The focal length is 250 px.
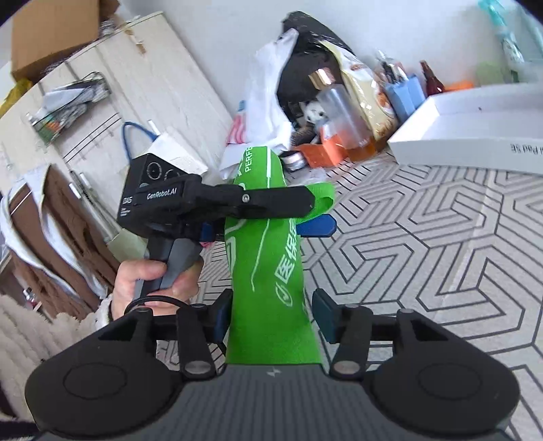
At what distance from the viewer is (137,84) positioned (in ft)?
2.898

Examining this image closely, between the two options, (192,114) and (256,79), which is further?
(192,114)

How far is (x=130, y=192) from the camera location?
0.212 meters

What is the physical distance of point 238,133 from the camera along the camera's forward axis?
0.637 metres

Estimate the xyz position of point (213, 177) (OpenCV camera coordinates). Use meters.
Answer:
(-0.267, -0.252, 1.099)

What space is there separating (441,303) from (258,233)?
13.7cm

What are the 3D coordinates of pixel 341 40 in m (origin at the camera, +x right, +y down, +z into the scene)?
(0.165, -0.463, 0.458)

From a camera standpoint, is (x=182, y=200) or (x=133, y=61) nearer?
(x=182, y=200)

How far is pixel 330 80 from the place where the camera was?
0.385 meters

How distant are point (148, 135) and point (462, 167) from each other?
108.7 centimetres

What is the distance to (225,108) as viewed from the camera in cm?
112.9

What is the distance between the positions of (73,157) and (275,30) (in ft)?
2.980

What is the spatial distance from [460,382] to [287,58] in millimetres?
611

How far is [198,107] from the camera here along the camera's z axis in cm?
106.1

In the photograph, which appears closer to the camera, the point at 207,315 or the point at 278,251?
the point at 207,315

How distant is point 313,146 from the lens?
0.493 meters

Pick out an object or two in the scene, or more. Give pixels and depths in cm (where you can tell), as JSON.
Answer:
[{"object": "white flat box", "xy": [475, 135]}, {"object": "bag", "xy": [267, 271], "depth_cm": 13.1}]

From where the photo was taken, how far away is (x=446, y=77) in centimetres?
35.5
